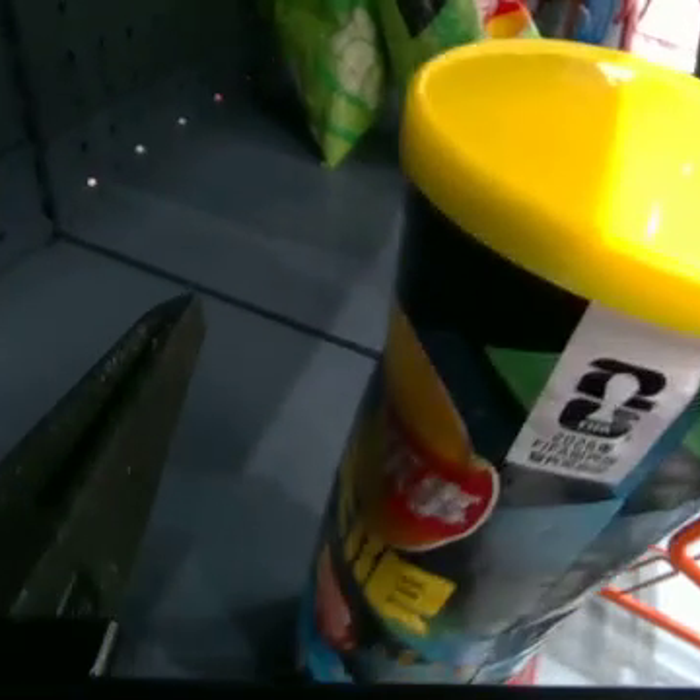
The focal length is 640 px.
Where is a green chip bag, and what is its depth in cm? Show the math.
Location: (327, 39)
Opposite edges: (297, 85), (382, 62)
Apparent size = √((382 - 297)² + (85 - 62)²) = 88 px
Real size ≈ 6.4 cm
Depth = focal length × real size / apparent size = 640 × 6.4 / 88 = 46.5 cm
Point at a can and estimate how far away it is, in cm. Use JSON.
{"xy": [646, 265], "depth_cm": 6.6}
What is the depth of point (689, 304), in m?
0.067
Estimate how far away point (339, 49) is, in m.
0.442
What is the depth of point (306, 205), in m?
0.439
